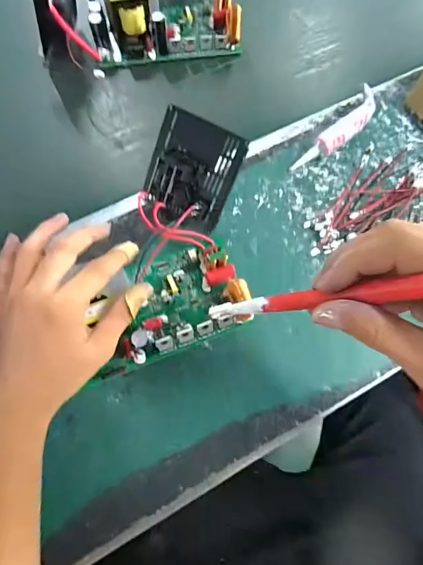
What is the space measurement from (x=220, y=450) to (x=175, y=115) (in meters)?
0.314

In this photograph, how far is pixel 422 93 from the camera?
417 millimetres

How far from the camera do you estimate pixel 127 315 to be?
0.277 m

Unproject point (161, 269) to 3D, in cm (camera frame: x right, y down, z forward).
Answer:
(-5.0, -1.3, 35.2)

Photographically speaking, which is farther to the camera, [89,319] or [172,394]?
[172,394]

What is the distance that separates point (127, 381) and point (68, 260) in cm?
12.4

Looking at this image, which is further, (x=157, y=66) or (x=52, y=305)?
(x=157, y=66)

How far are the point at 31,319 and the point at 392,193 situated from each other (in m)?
0.374

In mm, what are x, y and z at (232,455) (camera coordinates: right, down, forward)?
(18, 153, 309)

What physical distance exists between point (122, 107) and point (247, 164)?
17.3 cm

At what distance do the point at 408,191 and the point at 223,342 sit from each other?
260 mm

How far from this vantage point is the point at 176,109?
343mm

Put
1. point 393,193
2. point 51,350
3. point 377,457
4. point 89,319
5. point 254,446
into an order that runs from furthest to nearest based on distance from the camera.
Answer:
point 377,457 > point 393,193 > point 254,446 > point 89,319 > point 51,350

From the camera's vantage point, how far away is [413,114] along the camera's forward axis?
0.435 metres

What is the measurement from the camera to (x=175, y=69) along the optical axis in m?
0.458

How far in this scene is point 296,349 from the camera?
1.081ft

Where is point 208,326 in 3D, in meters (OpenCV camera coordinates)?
(-0.003, 0.040, 0.320)

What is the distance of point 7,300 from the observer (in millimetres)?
269

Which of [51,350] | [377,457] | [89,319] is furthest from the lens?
[377,457]

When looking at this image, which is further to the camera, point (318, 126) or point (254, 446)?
point (318, 126)

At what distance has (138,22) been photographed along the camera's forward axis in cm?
44.2

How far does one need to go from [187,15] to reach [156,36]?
0.063 metres

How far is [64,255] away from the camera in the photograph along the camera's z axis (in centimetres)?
26.9
